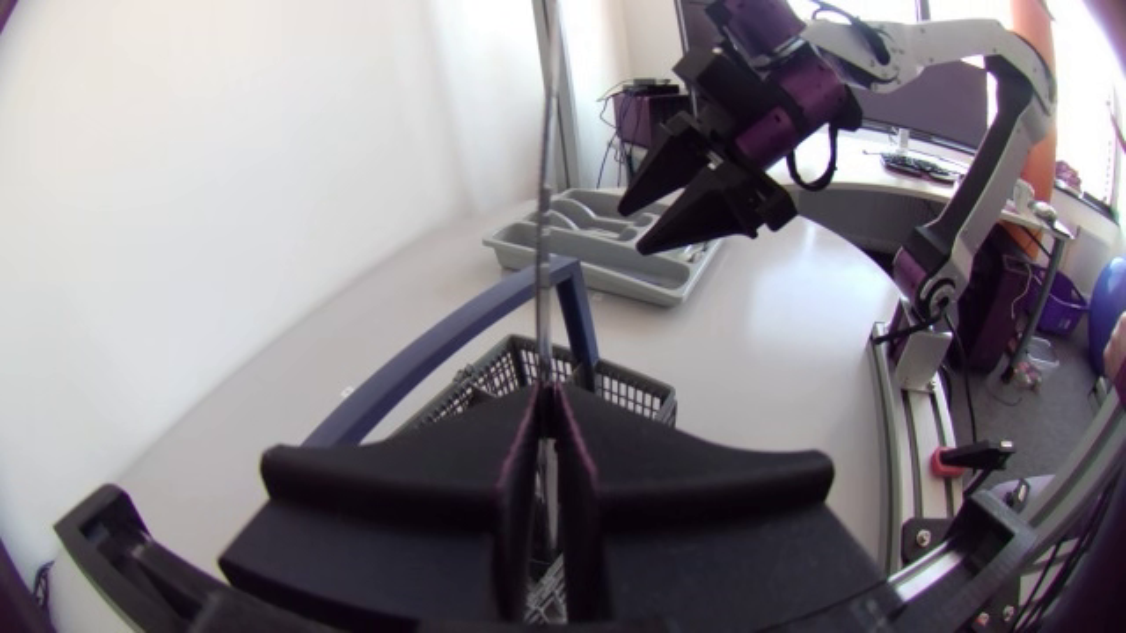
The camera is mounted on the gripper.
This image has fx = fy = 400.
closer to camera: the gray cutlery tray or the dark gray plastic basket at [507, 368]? dark gray plastic basket
